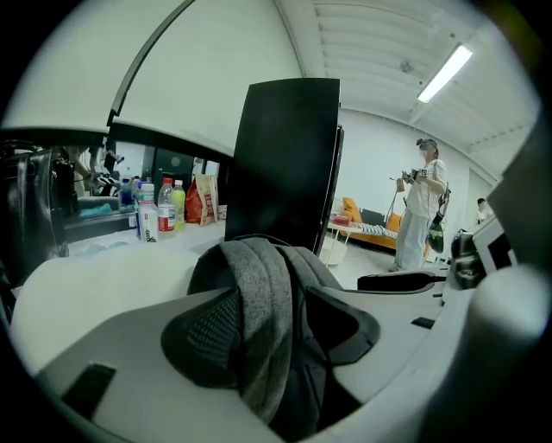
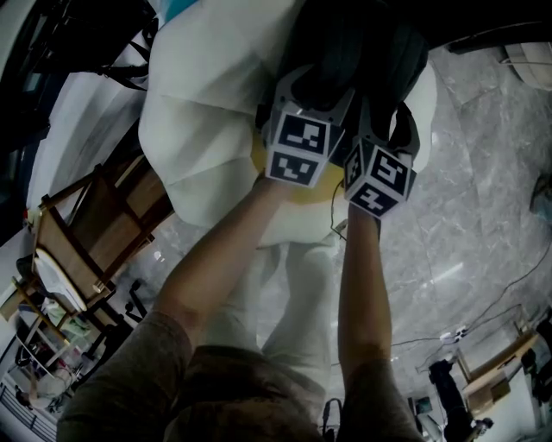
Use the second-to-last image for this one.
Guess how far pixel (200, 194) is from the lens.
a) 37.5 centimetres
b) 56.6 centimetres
b
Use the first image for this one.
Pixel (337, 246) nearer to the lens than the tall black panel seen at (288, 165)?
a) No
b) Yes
a
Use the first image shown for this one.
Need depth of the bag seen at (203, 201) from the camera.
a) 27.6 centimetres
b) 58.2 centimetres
b
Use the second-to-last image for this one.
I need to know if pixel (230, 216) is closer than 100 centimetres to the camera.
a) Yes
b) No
a
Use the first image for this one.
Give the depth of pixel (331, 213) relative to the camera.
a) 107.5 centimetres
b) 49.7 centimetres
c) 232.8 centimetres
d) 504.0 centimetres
c
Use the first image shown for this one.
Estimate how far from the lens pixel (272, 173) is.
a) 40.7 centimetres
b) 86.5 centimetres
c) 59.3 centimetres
a
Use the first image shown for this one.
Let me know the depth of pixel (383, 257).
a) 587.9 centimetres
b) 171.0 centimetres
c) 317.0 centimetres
b
